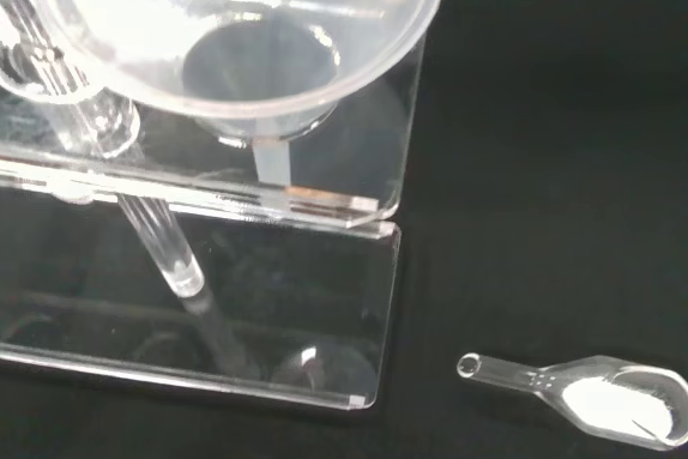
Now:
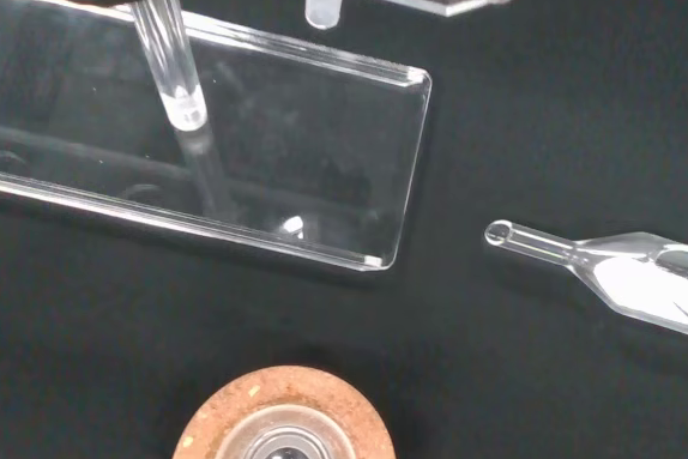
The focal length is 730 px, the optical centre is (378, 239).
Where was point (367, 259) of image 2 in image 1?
[351, 399]
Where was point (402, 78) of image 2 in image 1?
[374, 232]
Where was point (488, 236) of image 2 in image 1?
[460, 369]
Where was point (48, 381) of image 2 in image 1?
out of view
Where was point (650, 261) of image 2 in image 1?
[610, 382]
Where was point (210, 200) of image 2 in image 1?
[209, 356]
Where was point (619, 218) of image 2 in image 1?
[582, 342]
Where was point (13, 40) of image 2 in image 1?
[39, 230]
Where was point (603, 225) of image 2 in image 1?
[568, 350]
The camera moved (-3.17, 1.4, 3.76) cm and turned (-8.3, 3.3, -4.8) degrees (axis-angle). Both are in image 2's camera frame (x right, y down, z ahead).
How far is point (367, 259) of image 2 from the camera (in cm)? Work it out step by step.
In image 1: (351, 399)
Lens distortion: small
Corrected for the turn = (351, 399) rotated by (8.3, -3.3, 4.8) degrees = (301, 287)
Parallax in x = 301 - 367 = -66 px
Pixels from centre = 301 - 378 = -77 px
Depth = (focal length × move right - pixels from centre × move ahead) / parallax = (730 × (-3.17) - (-77) × 3.76) / (-66) = (-2314.1 - (-289.52)) / (-66) = -2024.58 / (-66) = 30.7 cm
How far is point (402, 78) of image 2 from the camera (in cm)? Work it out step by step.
In image 1: (374, 232)
Lens distortion: small
Corrected for the turn = (374, 232) rotated by (8.3, -3.3, 4.8) degrees = (337, 123)
Parallax in x = 337 - 402 = -65 px
Pixels from centre = 337 - 378 = -41 px
Depth = (focal length × move right - pixels from centre × move ahead) / parallax = (730 × (-3.17) - (-41) × 3.76) / (-65) = (-2314.1 - (-154.16)) / (-65) = -2159.94 / (-65) = 33.2 cm
